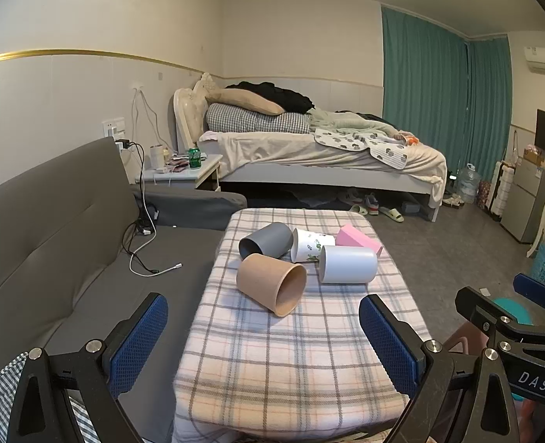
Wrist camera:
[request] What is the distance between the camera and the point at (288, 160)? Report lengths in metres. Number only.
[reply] 1.646
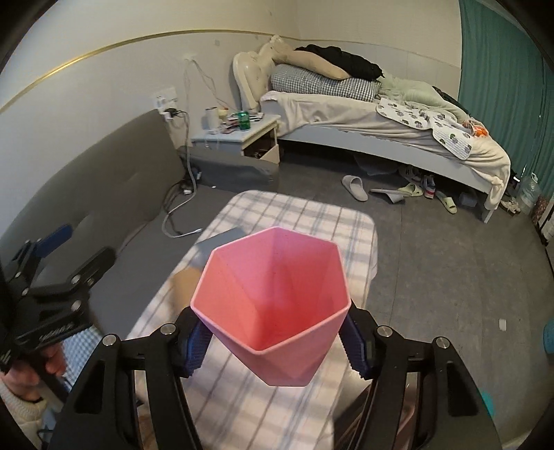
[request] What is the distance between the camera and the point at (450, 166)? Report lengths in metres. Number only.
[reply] 1.028
